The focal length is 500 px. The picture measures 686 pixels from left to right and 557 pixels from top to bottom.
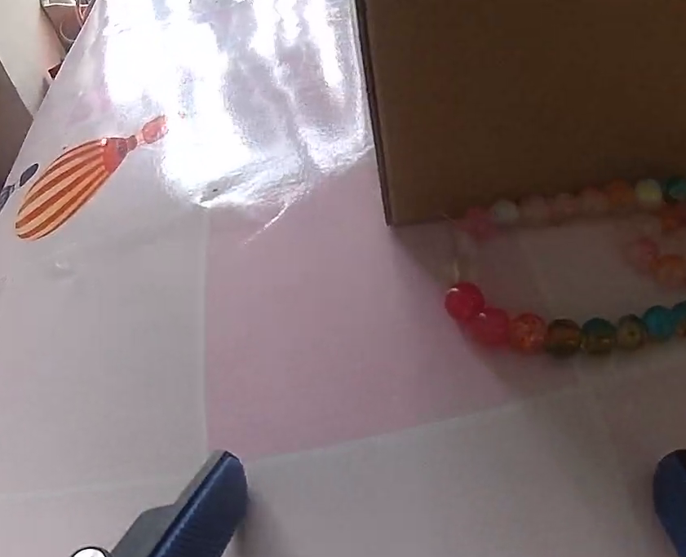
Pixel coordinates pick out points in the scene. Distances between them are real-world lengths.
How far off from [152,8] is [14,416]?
32.2cm

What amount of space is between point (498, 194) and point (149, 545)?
134 mm

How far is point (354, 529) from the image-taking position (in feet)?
0.366

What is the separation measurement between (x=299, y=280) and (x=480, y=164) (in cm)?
6.5

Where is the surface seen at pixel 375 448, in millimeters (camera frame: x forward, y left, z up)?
(123, -7, -43)

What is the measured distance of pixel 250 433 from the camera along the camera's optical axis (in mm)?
132

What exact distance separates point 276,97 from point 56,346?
0.460ft

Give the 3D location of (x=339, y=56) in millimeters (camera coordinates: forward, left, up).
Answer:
(233, 5, 109)

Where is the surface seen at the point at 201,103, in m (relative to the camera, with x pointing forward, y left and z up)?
(0.232, 0.072, 0.085)

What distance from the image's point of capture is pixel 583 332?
4.73 inches

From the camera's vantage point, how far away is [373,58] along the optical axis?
4.31 inches

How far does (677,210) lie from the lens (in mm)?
138

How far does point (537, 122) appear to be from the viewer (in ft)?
0.415

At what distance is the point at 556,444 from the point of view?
113mm

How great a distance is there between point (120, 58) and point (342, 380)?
0.284 metres

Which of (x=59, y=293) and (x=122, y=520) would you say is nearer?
(x=122, y=520)

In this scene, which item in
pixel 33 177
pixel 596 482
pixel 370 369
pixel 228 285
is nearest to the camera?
pixel 596 482

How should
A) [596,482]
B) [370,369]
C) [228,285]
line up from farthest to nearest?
[228,285] > [370,369] > [596,482]

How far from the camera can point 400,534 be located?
0.109 m

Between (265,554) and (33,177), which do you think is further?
(33,177)

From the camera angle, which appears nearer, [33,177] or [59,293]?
[59,293]

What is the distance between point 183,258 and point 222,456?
83mm

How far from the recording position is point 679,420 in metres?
0.108
